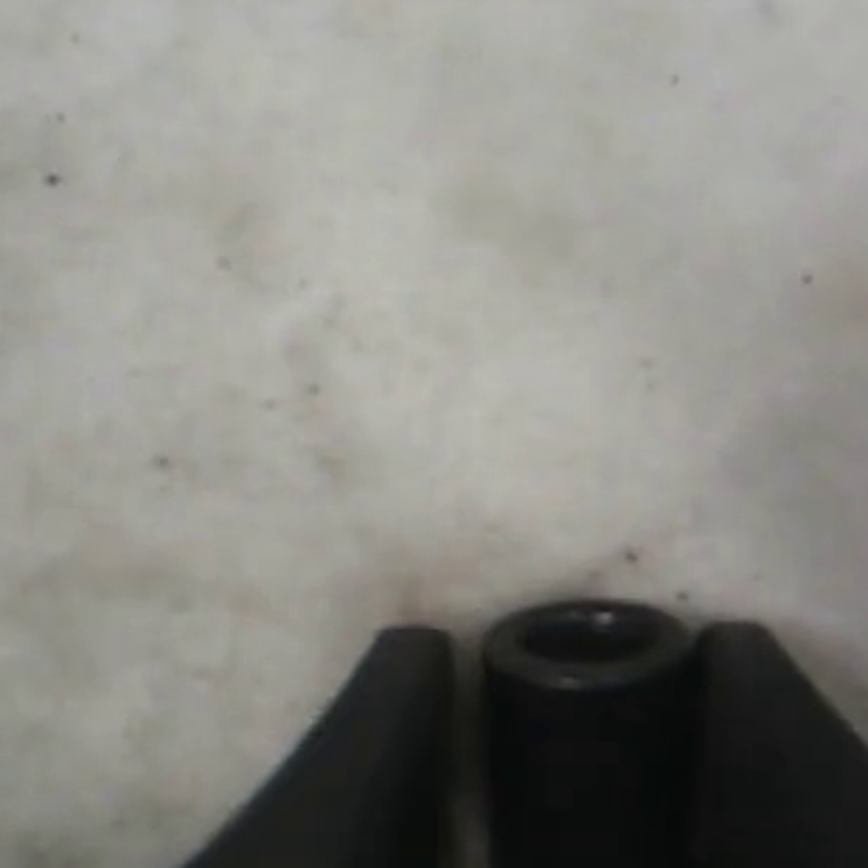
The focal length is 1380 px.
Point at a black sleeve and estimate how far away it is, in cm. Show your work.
Pixel: (588, 858)
Opposite edges: (487, 832), (692, 838)
Span in pixels = sqrt((692 - 487)**2 + (838 - 832)**2) = 205 px
True span ~ 1.7 cm
Distance from the camera = focal length * true span / span in pixels = 1380 * 1.7 / 205 = 11.4 cm
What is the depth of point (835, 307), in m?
0.120
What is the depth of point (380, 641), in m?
0.110
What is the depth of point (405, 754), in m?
0.093
